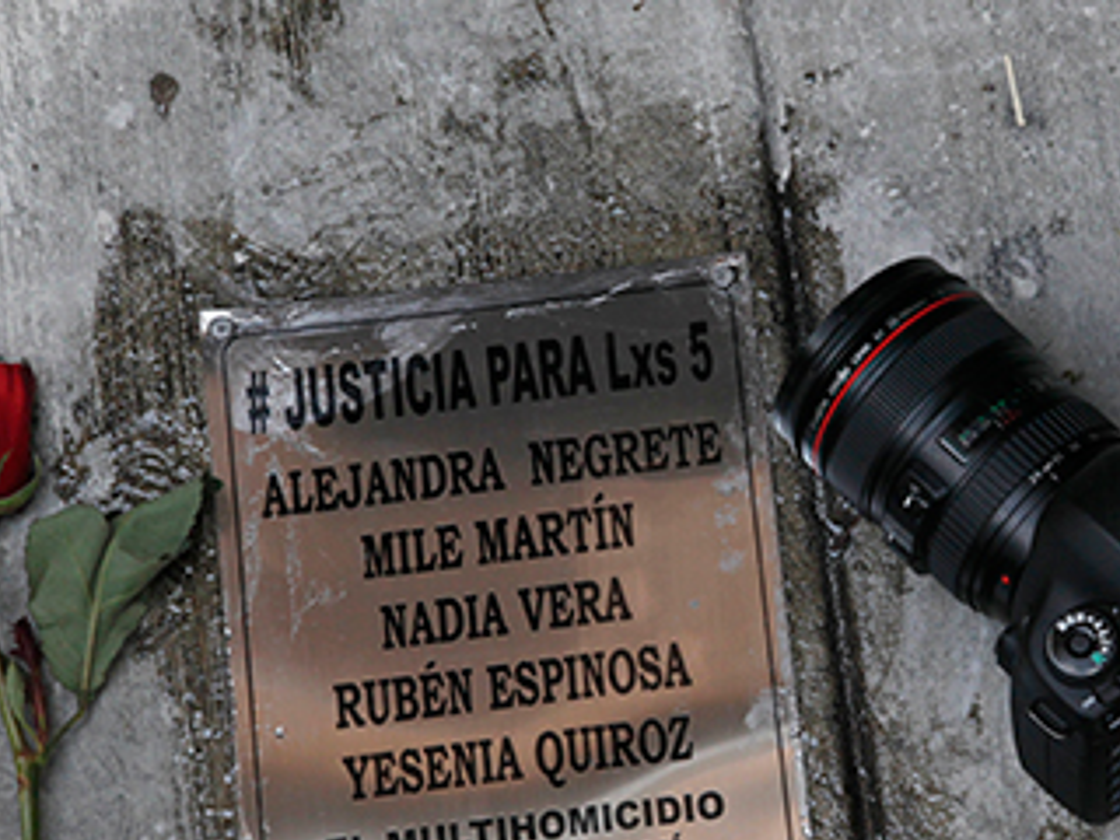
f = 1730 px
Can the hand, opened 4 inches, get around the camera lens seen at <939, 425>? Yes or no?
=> Yes
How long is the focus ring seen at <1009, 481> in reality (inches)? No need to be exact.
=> 3 inches
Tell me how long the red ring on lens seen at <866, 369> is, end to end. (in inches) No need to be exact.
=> 3 inches
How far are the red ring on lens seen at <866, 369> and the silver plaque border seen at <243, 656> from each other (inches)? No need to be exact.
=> 10 inches
